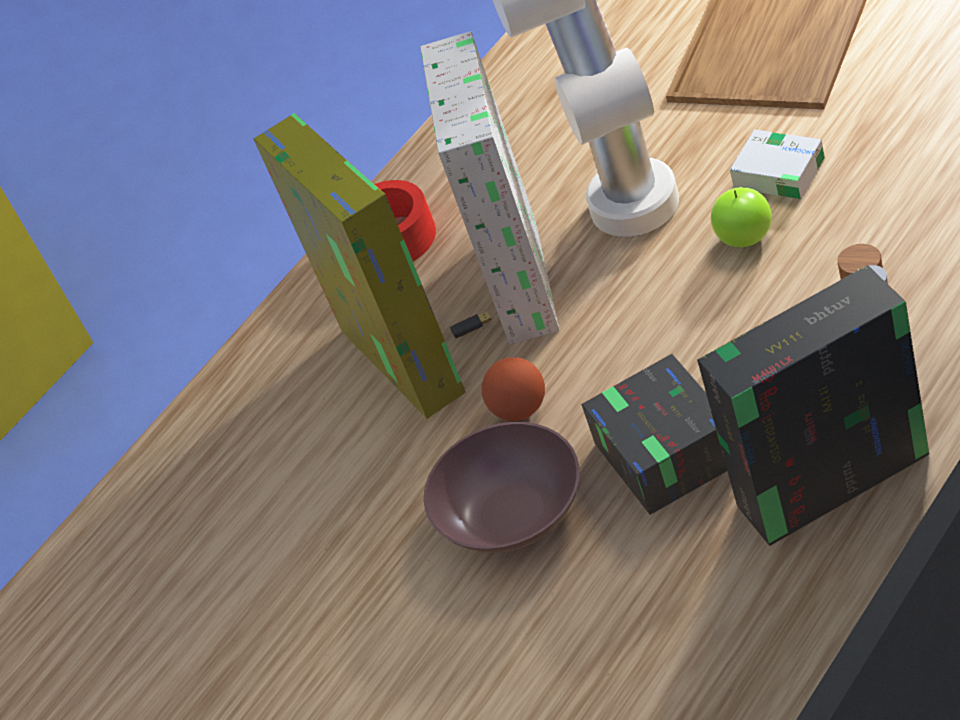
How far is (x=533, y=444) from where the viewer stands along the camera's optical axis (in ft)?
6.38

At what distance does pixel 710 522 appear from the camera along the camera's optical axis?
6.072 feet

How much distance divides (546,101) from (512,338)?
410 millimetres

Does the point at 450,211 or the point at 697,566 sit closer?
the point at 697,566

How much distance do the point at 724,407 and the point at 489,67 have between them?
873 millimetres

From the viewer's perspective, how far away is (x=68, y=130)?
12.724 ft

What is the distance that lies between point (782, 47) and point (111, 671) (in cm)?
108.0

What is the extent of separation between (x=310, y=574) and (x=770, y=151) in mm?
704

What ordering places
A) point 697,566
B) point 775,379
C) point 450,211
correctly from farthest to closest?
point 450,211
point 697,566
point 775,379

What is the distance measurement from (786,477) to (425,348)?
427 millimetres

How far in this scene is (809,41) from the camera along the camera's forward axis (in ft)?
7.55

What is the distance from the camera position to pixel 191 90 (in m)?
3.86

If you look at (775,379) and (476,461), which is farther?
(476,461)

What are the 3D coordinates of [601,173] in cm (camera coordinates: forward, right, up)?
(212.6, 13.5, 20.8)

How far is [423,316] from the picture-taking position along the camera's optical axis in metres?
1.97

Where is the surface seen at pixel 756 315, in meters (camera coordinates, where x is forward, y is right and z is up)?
(2.021, 0.293, 0.047)

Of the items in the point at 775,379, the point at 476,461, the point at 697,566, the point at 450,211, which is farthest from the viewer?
the point at 450,211

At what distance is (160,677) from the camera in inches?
74.89

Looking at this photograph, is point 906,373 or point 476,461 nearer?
point 906,373

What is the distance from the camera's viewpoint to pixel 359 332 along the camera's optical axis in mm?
2088

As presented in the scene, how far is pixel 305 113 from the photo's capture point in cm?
370.3

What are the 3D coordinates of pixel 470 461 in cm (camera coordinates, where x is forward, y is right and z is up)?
(195.3, -1.0, -10.4)

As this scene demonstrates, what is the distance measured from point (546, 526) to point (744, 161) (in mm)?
543
